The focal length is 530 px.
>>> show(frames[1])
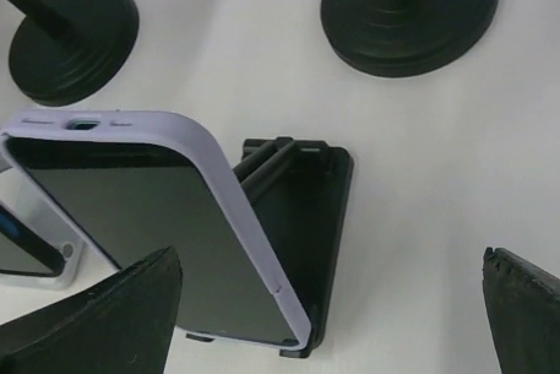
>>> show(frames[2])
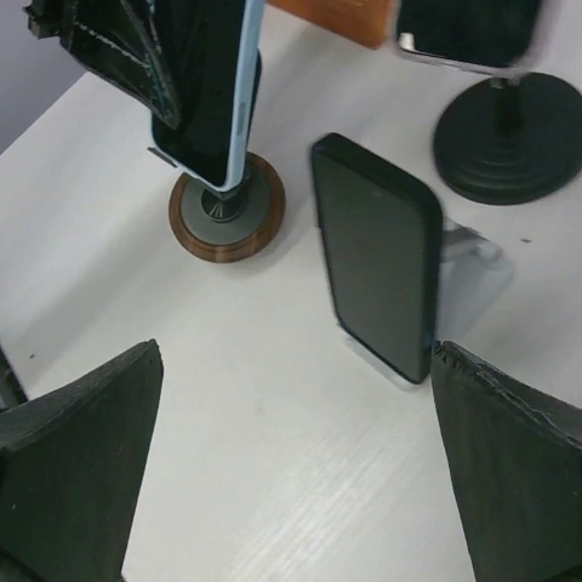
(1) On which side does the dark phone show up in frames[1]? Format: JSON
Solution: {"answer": "left"}
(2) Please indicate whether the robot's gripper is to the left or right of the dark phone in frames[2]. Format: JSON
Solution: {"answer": "left"}
